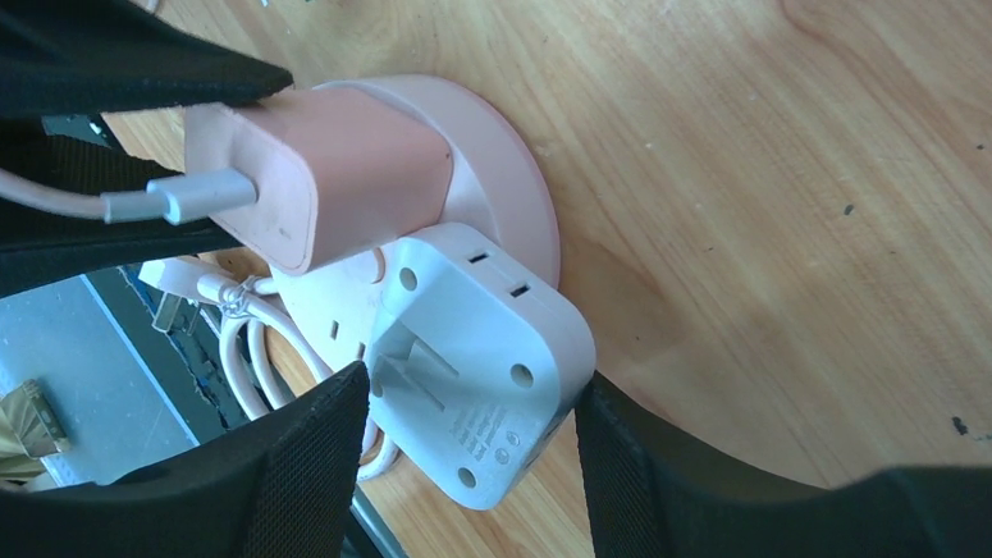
(1) How far are the tips of the gripper jaws from the white adapter near (479, 358)? Tell me briefly.
Solution: Straight-line range from the fingertips to the white adapter near (479, 358): 26 mm.
